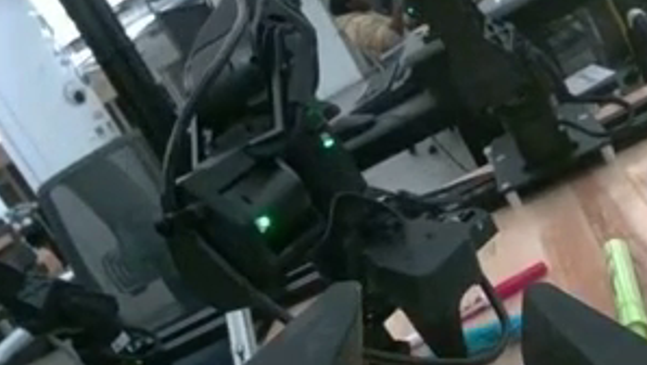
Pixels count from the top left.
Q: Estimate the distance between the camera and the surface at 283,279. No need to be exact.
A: 0.4 meters
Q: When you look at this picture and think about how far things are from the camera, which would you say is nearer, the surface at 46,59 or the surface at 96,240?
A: the surface at 96,240
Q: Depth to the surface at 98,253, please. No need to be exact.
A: 2.4 meters
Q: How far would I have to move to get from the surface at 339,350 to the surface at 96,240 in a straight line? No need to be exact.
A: 2.5 meters
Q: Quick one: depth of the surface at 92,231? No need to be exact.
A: 2.4 meters
